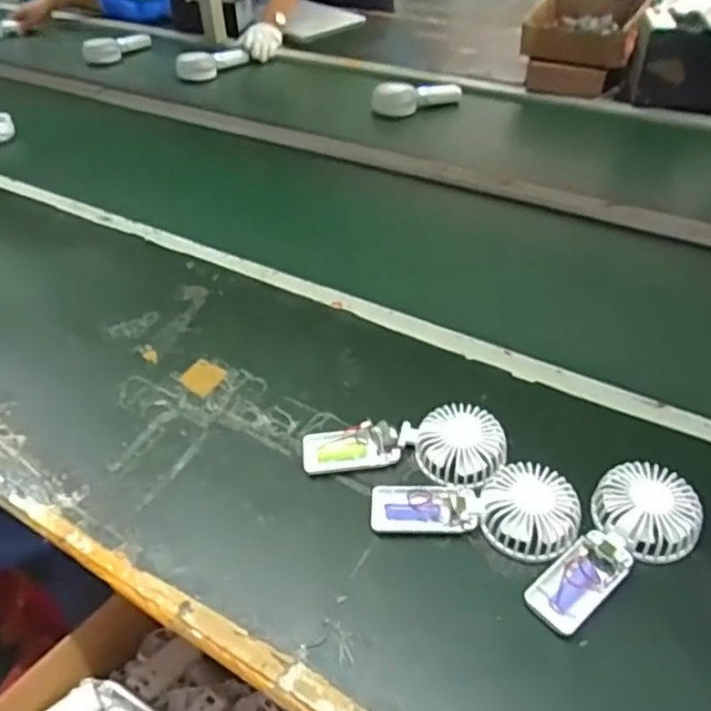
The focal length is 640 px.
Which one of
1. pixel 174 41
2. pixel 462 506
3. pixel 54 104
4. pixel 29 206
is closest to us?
pixel 462 506

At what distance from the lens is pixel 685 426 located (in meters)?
0.644

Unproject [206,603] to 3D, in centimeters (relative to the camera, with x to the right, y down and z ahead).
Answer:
(-12.9, 21.5, 55.7)

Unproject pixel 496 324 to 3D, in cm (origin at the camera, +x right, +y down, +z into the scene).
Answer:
(27.0, -6.0, 123.5)

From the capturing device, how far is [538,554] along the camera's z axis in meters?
0.543

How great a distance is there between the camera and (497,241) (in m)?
1.150

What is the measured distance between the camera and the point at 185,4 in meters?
1.604

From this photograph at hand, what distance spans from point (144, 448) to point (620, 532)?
462 mm

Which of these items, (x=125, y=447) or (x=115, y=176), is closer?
(x=125, y=447)

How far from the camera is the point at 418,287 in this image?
1254mm

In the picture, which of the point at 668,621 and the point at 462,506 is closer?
the point at 668,621

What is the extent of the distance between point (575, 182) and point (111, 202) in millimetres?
974

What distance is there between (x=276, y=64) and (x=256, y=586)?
1.276 meters

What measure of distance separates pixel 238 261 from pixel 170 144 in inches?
22.94

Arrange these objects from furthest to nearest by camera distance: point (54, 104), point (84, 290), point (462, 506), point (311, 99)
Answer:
point (311, 99) → point (54, 104) → point (84, 290) → point (462, 506)

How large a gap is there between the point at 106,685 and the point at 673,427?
68.4cm

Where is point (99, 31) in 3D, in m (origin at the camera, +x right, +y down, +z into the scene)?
(-0.703, -0.891, 1.771)

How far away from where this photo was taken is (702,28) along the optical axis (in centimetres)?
109.0

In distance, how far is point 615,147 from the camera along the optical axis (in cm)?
123.7

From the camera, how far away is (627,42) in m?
1.217

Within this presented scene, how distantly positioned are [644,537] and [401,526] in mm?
204

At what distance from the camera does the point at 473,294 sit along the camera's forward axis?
121.5 cm

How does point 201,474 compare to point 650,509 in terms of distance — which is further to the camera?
point 201,474
